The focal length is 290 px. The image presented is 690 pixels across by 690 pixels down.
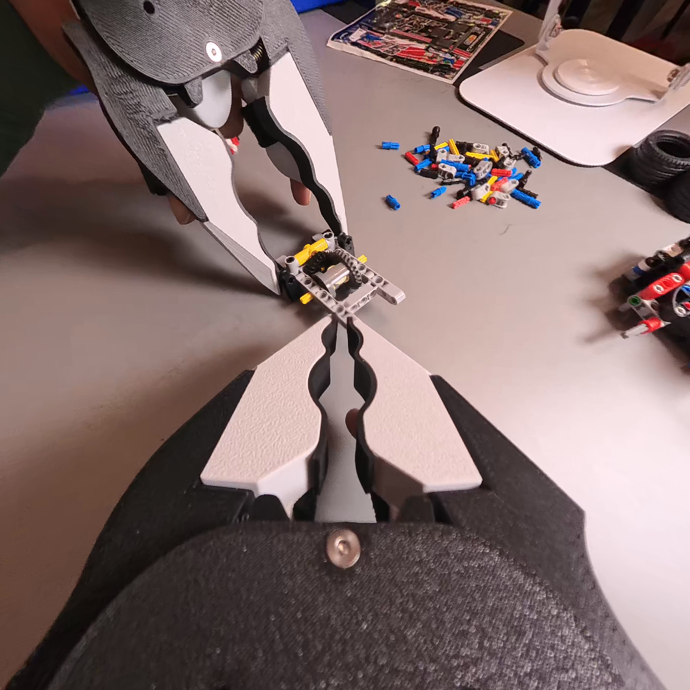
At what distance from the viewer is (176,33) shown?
0.376ft

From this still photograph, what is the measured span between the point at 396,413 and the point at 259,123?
18.6 centimetres

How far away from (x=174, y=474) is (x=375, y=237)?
8.05 inches

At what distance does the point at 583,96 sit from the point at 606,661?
1.395ft

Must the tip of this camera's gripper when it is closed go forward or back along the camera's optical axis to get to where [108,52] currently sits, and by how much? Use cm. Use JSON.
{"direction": "back", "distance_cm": 4.4}

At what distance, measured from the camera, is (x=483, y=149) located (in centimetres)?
25.4

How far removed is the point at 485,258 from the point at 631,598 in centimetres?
20.0

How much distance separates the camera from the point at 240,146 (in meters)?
0.271

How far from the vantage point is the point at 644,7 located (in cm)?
123.4

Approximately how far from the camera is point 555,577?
0.049 metres

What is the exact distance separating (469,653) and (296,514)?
0.412 feet

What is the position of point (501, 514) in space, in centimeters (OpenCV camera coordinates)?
(3.1, 3.4, 5.8)

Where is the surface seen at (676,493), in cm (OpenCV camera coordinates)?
(17.2, 7.7, 15.0)

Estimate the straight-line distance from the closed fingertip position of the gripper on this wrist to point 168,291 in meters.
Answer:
0.138

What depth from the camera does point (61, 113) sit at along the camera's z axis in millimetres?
295

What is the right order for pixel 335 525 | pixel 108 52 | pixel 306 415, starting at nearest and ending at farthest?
pixel 335 525, pixel 306 415, pixel 108 52

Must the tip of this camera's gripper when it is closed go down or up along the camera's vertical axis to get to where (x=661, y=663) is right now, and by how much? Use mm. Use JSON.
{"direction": "down", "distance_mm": 150}

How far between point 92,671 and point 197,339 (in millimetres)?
171

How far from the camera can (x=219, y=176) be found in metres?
0.145

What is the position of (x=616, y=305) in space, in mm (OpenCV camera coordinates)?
(184, -27, 197)

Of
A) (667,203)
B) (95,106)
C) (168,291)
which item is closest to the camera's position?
(168,291)

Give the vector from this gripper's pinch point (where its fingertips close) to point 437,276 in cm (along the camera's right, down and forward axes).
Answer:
(6.7, -3.5, 5.6)

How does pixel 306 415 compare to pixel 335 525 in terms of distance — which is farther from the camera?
pixel 306 415

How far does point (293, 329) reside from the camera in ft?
0.630

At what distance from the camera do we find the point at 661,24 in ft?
5.209

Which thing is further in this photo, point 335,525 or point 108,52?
point 108,52

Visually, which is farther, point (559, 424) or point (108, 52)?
point (559, 424)
